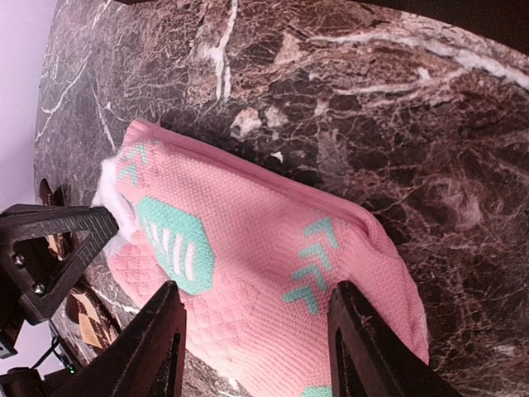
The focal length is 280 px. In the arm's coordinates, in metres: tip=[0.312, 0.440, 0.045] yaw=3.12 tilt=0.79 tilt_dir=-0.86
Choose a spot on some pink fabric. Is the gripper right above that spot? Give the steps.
Pink fabric: pixel (258, 327)
Going straight down, the gripper lands at: (289, 282)
Error right in the picture ≈ -0.012 m
Error up in the picture ≈ -0.020 m
Picture right, in the arm's axes = (cos(yaw), sin(yaw)) = (cos(3.12), sin(3.12)) = (-1.000, 0.022)
Picture up, in the arm's axes = (-sin(yaw), cos(yaw)) = (-0.022, -1.000)
Move = error right * picture right + error up * picture up = -0.012 * (-1.000, 0.022) + (-0.020) * (-0.022, -1.000) = (0.012, 0.020) m
New position = tip + move = (0.312, 0.440) + (0.012, 0.020) = (0.324, 0.460) m
Distance to move = sqrt(0.012^2 + 0.020^2) = 0.023 m
Lined up (within 0.02 m)? 0.023 >= 0.02, so no
